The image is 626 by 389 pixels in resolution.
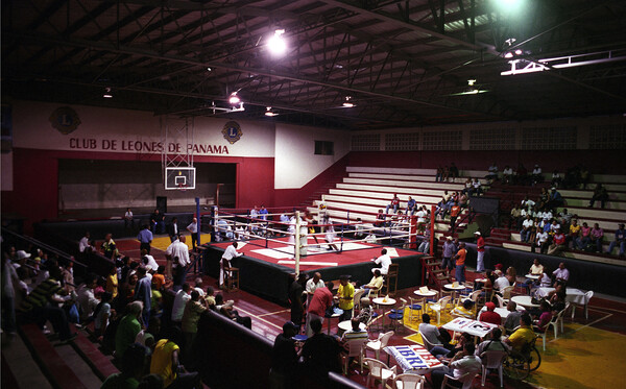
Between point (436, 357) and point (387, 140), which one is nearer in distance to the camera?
point (436, 357)

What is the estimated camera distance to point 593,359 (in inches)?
327

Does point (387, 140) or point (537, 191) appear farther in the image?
point (387, 140)

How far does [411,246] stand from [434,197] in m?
9.01

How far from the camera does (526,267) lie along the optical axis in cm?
1507

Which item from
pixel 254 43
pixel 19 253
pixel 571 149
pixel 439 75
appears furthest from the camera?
pixel 571 149

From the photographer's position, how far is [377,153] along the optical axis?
96.2ft

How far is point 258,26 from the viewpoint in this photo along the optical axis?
12.1 metres

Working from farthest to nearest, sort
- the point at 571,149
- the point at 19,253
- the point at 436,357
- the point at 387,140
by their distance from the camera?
the point at 387,140, the point at 571,149, the point at 436,357, the point at 19,253

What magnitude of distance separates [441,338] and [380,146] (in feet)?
75.0

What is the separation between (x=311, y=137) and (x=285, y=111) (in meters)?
3.88

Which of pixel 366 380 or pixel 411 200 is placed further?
pixel 411 200

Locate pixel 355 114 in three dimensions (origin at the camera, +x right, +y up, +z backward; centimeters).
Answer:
(267, 507, -2656)

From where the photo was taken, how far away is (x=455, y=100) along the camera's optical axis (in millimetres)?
20766

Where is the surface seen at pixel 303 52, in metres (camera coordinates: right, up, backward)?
(-0.34, 4.94, -14.64)

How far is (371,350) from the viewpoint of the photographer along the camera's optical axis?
332 inches

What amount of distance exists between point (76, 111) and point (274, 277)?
13600 millimetres

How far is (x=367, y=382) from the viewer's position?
267 inches

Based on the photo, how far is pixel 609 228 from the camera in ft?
53.6

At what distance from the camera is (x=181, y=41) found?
41.2ft

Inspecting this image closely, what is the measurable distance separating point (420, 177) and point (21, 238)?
25.5 meters

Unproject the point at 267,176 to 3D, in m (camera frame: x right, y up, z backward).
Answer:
(-2.85, 1.11, -26.41)

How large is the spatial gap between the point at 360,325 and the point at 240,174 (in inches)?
750
